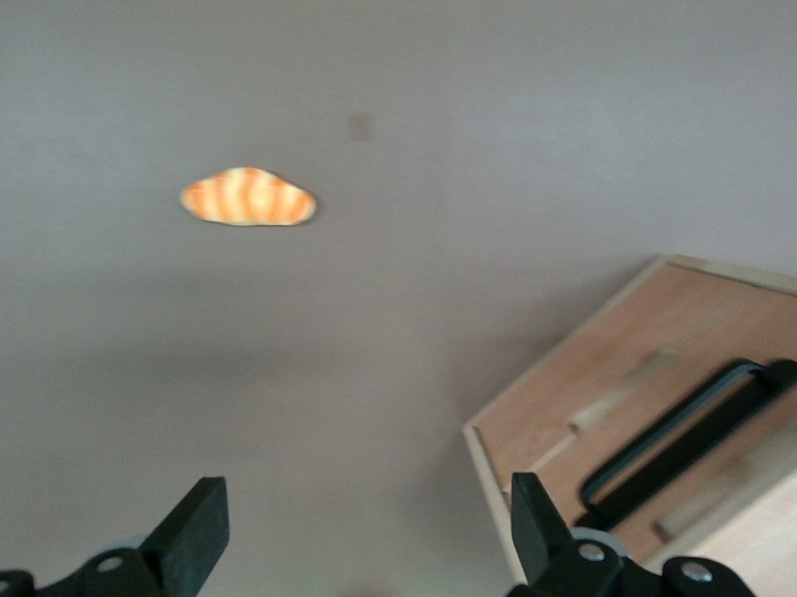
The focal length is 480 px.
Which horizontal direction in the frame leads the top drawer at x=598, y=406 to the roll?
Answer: Left
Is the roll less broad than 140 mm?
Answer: Yep
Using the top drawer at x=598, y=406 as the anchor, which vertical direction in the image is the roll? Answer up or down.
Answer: Up
